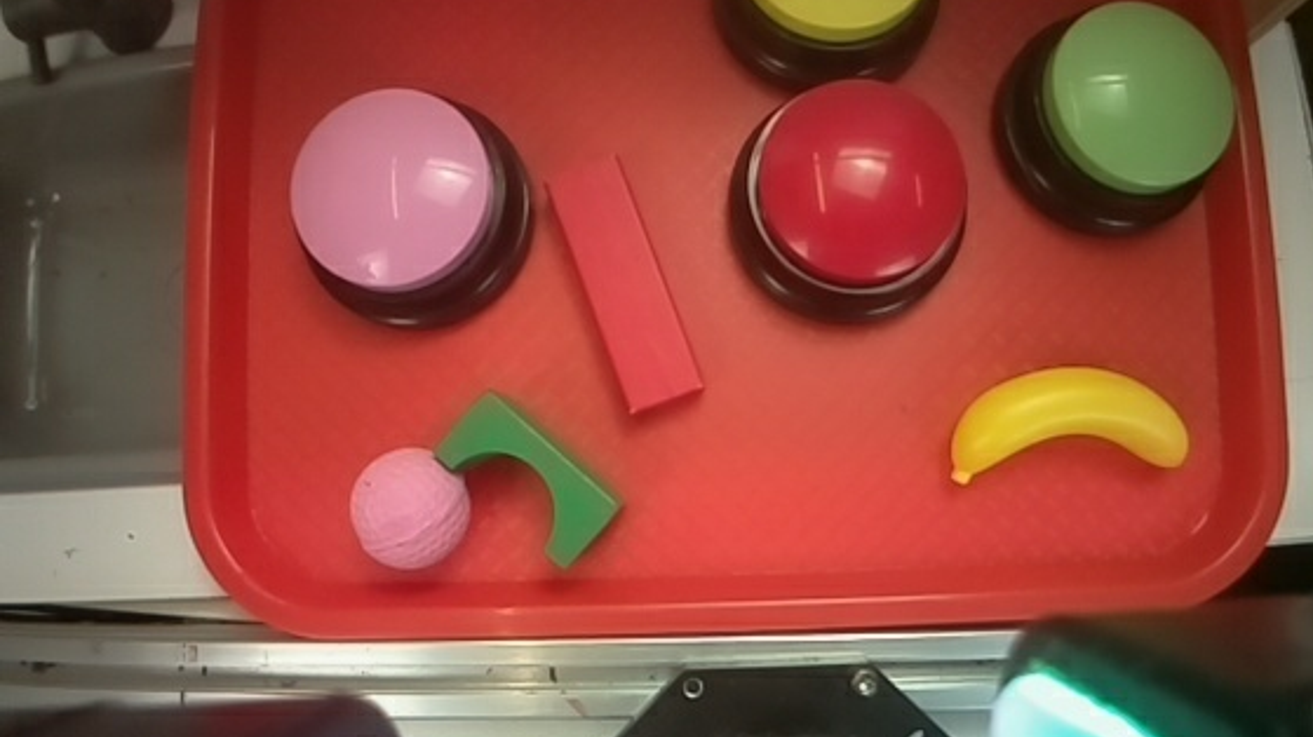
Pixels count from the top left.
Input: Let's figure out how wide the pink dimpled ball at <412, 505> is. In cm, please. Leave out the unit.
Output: 3.8
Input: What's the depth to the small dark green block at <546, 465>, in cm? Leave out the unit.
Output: 25.8
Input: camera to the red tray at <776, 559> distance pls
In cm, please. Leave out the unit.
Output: 28.5
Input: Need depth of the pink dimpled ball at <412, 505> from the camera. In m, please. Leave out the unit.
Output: 0.251
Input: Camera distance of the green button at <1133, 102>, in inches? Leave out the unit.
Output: 10.4
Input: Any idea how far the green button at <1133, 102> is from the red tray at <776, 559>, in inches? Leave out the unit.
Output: 8.2
